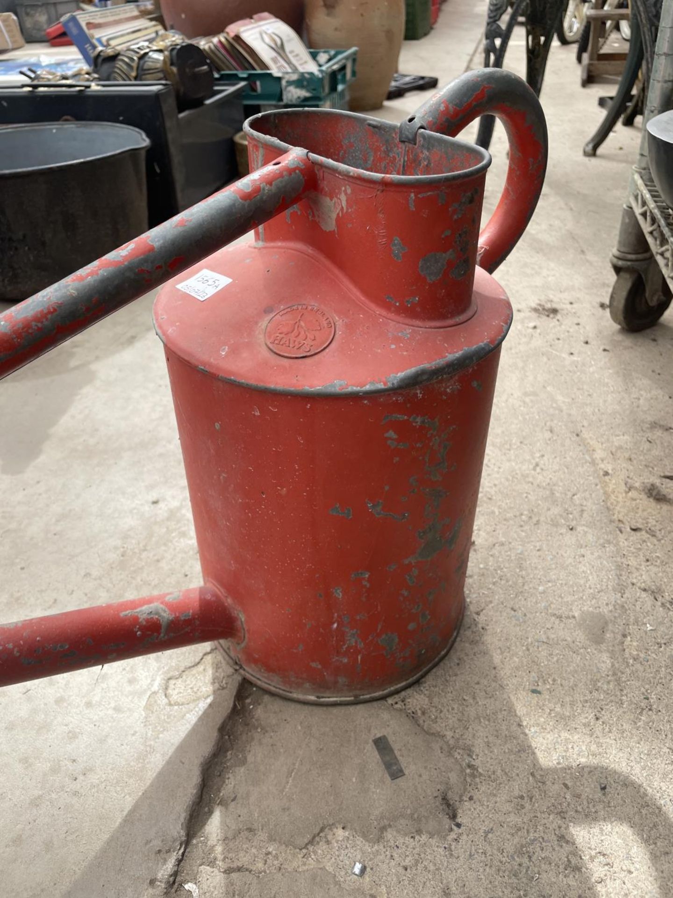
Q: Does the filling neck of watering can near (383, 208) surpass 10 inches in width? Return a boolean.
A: False
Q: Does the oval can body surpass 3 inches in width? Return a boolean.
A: True
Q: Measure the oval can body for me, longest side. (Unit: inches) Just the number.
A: 11.6
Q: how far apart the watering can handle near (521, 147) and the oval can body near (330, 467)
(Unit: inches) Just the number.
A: 10.5
